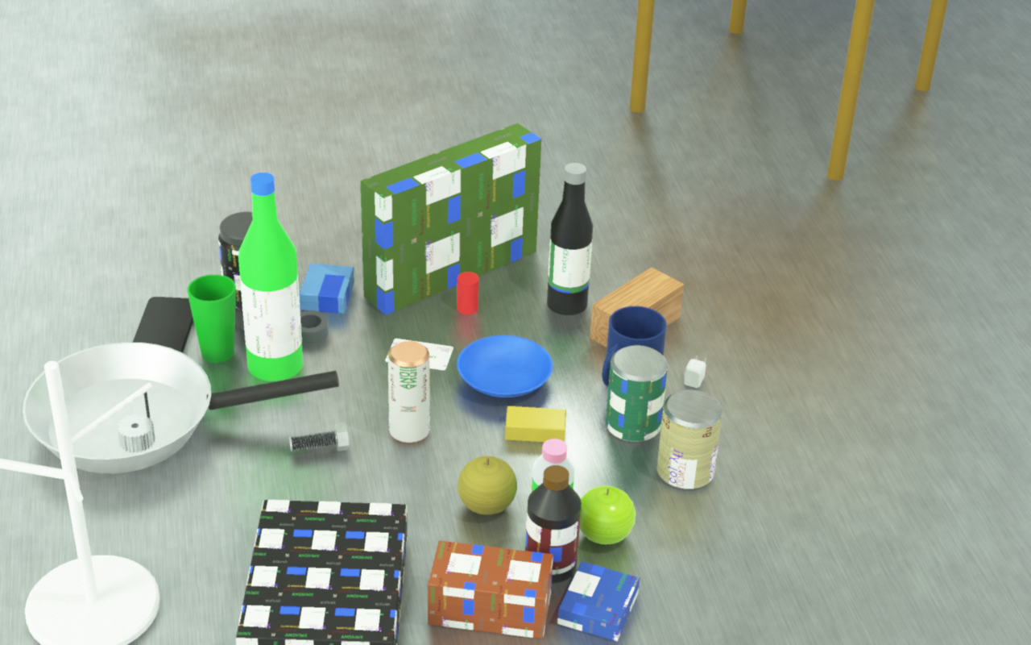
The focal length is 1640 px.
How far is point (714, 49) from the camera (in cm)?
308.2
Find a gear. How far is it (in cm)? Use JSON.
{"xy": [135, 433], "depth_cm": 182.1}
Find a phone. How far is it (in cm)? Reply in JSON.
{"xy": [166, 322], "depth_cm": 233.3}
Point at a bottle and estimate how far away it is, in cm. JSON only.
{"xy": [555, 522], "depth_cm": 189.9}
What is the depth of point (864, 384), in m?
2.283
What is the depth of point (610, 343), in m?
2.225
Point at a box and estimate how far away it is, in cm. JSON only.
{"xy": [326, 288], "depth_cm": 237.7}
